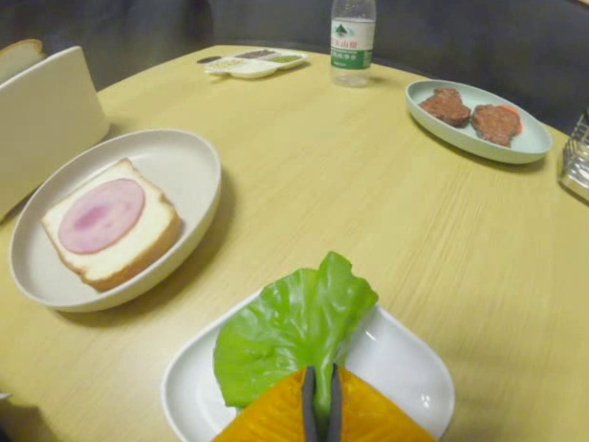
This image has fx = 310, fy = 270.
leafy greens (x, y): (287, 331)
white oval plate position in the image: (182, 168)
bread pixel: (112, 227)
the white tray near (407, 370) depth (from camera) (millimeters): 153
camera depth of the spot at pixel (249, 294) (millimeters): 200
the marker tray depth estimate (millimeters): no marker tray in view
